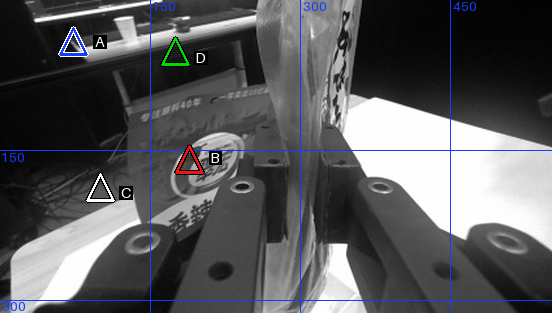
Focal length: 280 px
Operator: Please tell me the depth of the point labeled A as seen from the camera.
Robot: 1.34 meters
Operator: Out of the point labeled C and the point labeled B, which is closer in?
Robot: the point labeled B
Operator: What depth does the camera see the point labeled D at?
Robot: 1.18 meters
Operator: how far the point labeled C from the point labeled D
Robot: 0.95 meters
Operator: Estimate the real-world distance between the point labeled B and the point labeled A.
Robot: 1.51 meters
